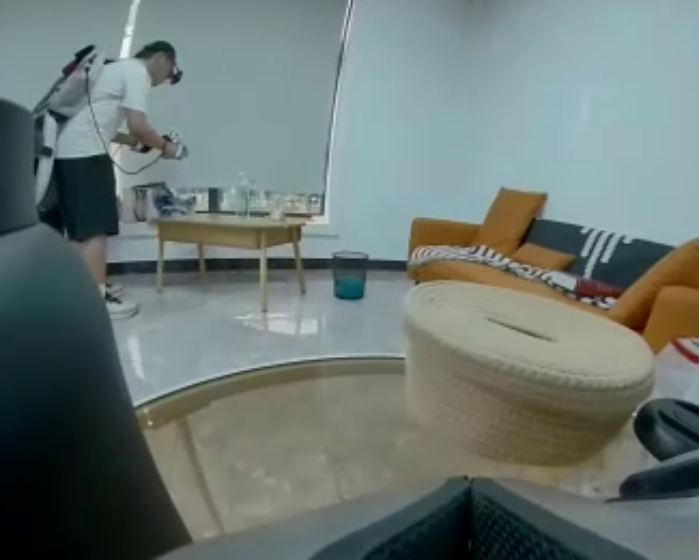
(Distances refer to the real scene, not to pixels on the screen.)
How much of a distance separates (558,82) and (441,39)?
141.0cm

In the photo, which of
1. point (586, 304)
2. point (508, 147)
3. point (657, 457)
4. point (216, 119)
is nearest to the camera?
point (657, 457)

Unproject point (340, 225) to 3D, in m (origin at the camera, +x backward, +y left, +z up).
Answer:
(-2.875, 0.080, 0.466)

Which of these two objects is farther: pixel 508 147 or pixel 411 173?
pixel 411 173

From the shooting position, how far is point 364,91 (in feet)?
8.640

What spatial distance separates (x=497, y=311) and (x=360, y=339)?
1.287 m

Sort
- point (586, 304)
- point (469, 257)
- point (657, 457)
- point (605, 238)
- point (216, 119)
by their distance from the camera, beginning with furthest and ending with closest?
point (216, 119) → point (469, 257) → point (605, 238) → point (586, 304) → point (657, 457)

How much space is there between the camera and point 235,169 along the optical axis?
2.743 meters

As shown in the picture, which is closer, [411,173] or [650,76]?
[650,76]

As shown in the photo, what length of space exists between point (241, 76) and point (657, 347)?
123.28 inches

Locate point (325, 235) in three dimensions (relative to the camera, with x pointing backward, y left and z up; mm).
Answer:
(-2860, 202, 370)

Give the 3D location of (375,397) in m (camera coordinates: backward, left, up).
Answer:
(-0.363, -0.025, -0.134)

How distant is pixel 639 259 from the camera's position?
104.8 cm

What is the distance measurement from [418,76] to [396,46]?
0.317 metres

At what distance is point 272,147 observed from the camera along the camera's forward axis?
2.748 metres

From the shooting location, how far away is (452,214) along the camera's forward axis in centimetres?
281.0

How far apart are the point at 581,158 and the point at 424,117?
1.603m

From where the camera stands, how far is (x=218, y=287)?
2.257 meters

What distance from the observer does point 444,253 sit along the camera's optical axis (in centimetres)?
177.9

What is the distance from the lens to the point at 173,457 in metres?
0.302

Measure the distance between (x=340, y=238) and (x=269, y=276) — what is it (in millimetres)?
704

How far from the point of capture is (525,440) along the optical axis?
175mm

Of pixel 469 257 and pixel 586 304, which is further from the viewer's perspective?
pixel 469 257
